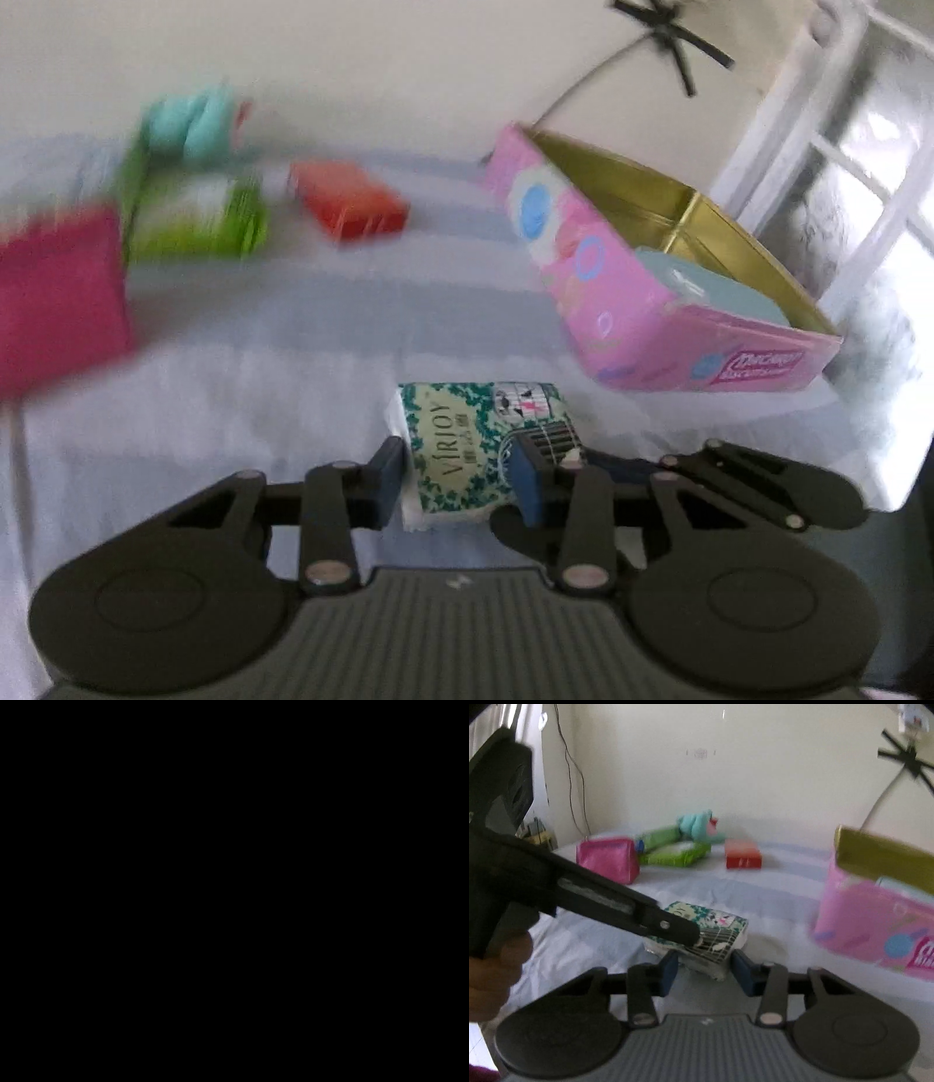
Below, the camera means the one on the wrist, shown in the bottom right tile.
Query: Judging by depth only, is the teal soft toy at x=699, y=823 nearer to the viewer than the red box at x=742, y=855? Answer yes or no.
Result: No.
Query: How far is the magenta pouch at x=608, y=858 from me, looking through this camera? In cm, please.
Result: It's 29.0 cm away.
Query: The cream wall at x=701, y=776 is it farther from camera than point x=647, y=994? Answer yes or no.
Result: Yes.
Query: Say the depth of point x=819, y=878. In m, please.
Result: Depth: 0.297 m.
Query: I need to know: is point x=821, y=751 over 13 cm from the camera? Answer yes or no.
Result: Yes.
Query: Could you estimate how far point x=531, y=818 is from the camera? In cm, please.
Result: 70.1 cm, roughly.
